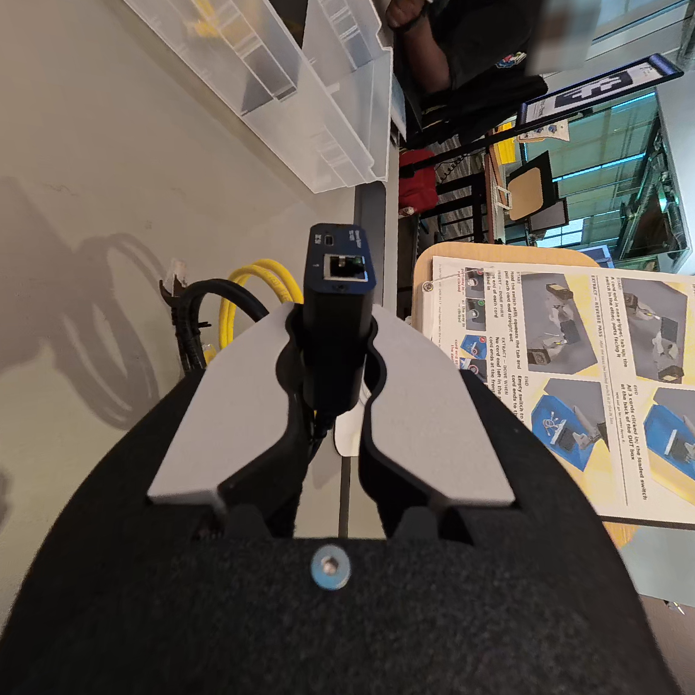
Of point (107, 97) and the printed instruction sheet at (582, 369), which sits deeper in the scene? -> The printed instruction sheet at (582, 369) lies farther out.
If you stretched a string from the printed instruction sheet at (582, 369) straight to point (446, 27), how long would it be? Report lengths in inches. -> Close to 42.2 in.
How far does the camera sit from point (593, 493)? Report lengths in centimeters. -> 36.5 cm from the camera.
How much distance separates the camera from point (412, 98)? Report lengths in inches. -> 43.4 in.
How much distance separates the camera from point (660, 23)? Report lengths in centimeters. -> 446.2 cm from the camera.
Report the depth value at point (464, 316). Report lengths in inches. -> 16.1 in or so.
